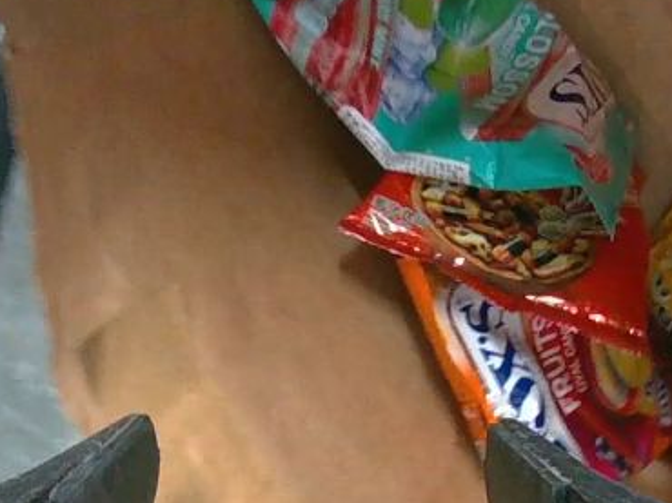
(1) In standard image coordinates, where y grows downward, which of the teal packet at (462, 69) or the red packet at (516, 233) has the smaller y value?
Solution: The teal packet
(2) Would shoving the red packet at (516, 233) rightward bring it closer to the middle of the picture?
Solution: No
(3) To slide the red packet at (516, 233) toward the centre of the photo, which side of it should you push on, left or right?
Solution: Right
